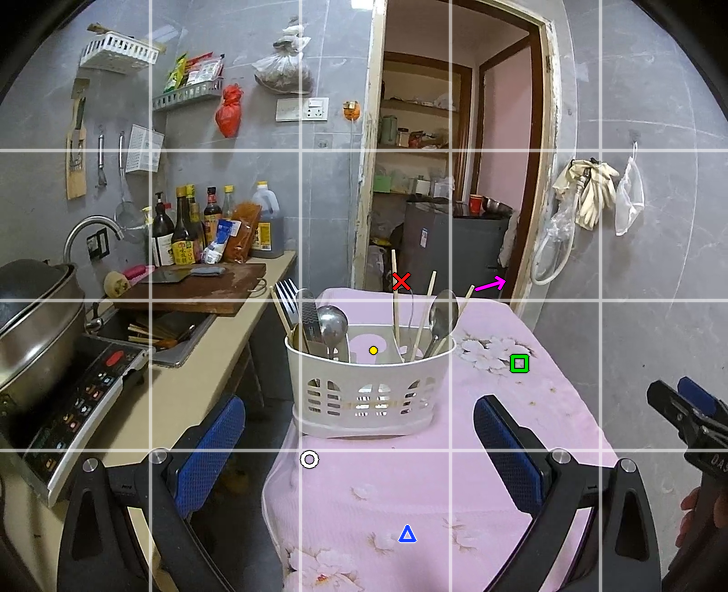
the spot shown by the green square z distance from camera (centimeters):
48.0
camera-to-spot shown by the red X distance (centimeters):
184.0
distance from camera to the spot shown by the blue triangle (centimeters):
20.8
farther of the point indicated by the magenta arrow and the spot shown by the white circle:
point indicated by the magenta arrow
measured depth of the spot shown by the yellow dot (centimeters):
35.3
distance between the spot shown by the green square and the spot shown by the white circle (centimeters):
42.1
